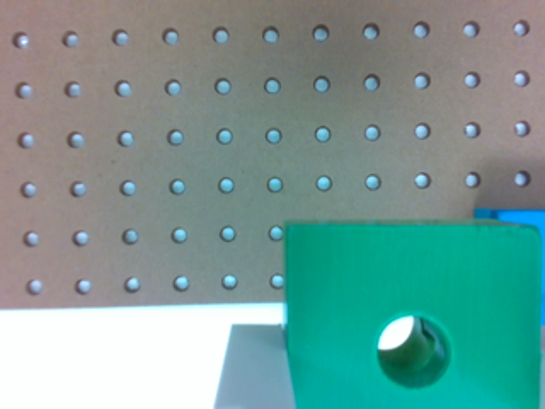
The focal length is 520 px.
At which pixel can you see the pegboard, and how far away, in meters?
(171, 154), 0.260 meters

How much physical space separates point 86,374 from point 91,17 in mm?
177

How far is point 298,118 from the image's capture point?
0.26 metres

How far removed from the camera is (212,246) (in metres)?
0.26

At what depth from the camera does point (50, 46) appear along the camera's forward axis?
259mm

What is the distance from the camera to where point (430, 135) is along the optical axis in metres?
0.26

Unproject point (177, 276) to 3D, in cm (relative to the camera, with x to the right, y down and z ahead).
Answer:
(-4.8, 3.7, 26.3)

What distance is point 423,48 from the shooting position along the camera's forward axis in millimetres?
258

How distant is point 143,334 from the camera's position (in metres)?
0.27

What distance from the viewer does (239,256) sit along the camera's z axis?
263mm

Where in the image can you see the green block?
[358, 273]

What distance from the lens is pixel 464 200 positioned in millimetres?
262

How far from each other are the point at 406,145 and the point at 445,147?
0.02 m

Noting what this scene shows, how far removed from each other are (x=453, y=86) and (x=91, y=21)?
0.18 m

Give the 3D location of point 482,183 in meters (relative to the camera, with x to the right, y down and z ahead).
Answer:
(0.104, -0.010, 0.261)

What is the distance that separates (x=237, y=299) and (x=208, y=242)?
0.03 m
